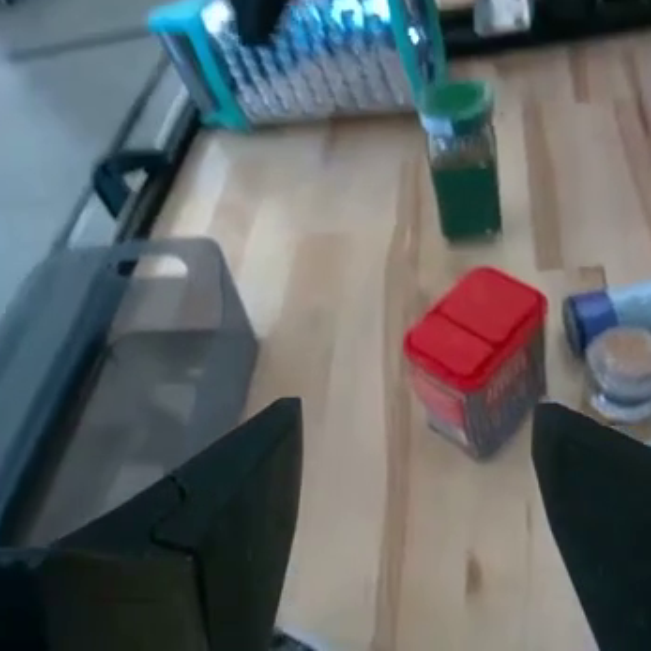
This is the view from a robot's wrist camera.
**Question:** Is the hand placed to the left of the grater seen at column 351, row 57? Yes or no?
**Answer:** No.

**Question:** Is the grater on the right-hand or left-hand side of the green-lidded jar in this picture?
**Answer:** Left.

**Question:** Seen from the camera, does the grater appear farther or closer than the container seen at column 477, row 340?
**Answer:** Farther.

**Question:** Name the horizontal side of the container seen at column 477, row 340, as seen in the picture, where the gripper is.
**Answer:** Left.

**Question:** Down or up in the picture: which way must the container seen at column 477, row 340 go to end up at the grater?
**Answer:** Up.

**Question:** Hey, in this wrist-cam shot, is the container seen at column 477, row 340 down or up from the green-lidded jar?
**Answer:** Down.

**Question:** Is 200 millimetres forward too far, in the sense that the gripper's fingertips would go past the green-lidded jar? Yes or no?
**Answer:** No.

